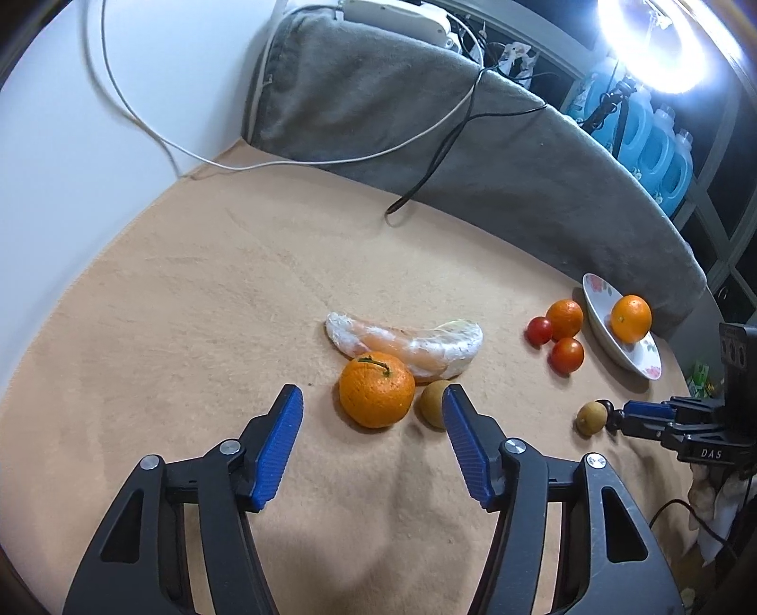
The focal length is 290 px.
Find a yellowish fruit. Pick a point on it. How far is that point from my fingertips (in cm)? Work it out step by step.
Where the fingertips would meet: pixel (372, 390), depth ~ 13.1 cm
Yellowish fruit: pixel (429, 402), depth ~ 14.6 cm
Ahead = object depth - fingertip depth = 14.6 - 13.1 = 1.5 cm
Right of the fingertips ~ 3.0 cm
Down from the fingertips ~ 1.1 cm
Straight-line distance = sqrt(ahead**2 + right**2 + down**2) = sqrt(1.5**2 + 3.0**2 + 1.1**2) = 3.5 cm
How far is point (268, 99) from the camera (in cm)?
25.2
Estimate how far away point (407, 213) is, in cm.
30.3
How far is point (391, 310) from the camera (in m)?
0.197
